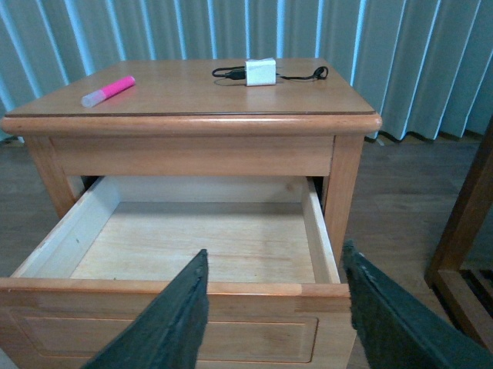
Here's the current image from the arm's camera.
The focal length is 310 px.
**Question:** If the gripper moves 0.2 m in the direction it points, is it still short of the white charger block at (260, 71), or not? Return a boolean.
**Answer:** True

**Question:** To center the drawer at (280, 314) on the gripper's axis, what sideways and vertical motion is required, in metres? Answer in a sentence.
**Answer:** Along its own axes, the gripper should go toward the drawer at (280, 314) by 0.021 m right and 0.162 m down.

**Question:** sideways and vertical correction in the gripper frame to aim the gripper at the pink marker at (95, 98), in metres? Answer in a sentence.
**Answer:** Aligning the claw with the pink marker at (95, 98) in the tool frame takes 0.213 m left and 0.030 m down.

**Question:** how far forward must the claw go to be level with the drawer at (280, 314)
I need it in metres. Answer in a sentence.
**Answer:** The gripper's remaining advance to be level with the drawer at (280, 314) is 0.101 m.

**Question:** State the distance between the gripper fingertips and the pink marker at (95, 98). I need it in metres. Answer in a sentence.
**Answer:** The separation between the fingertips and the pink marker at (95, 98) measures 0.400 m.

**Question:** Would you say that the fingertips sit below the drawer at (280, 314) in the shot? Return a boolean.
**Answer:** False.

